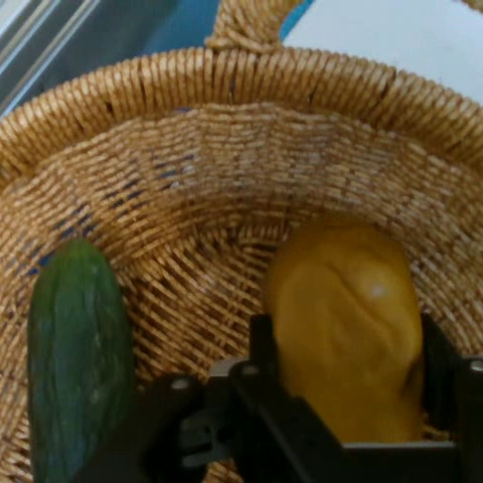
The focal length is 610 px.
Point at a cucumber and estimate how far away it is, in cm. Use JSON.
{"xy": [81, 357], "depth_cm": 20.8}
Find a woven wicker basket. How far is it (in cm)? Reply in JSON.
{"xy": [183, 158], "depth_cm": 22.3}
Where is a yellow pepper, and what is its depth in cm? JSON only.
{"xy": [322, 284], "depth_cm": 17.6}
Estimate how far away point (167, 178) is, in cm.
22.8
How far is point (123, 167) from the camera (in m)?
0.22
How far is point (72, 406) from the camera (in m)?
0.20
